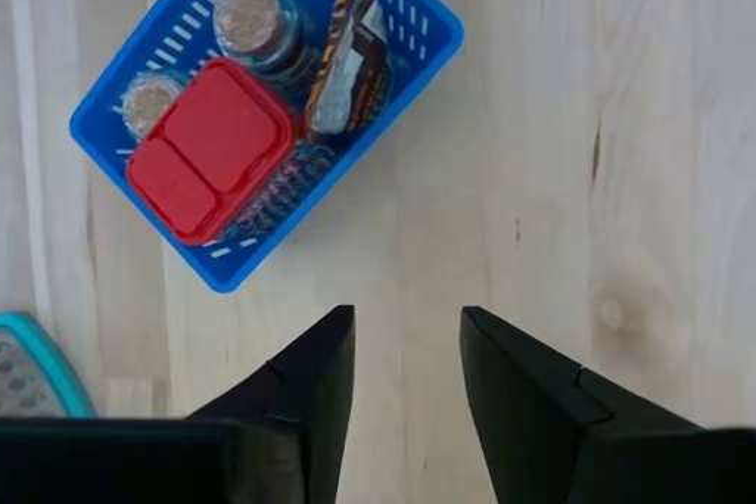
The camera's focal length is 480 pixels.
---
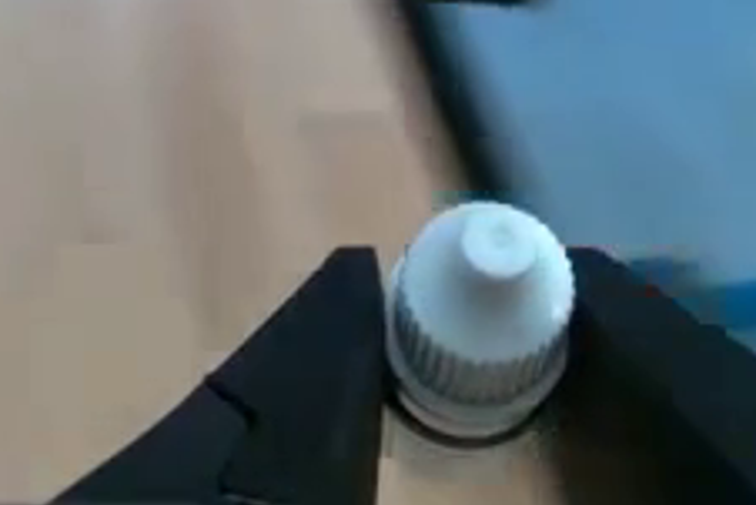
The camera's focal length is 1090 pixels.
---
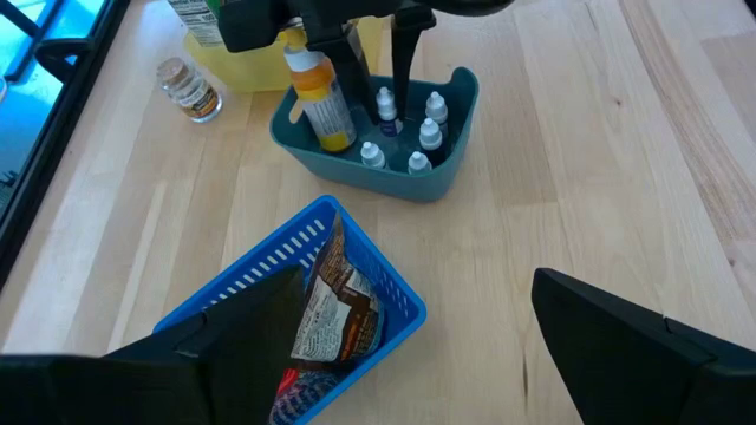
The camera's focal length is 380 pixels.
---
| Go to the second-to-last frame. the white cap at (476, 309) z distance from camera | 8.6 centimeters |
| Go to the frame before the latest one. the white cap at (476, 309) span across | 1.5 centimeters |
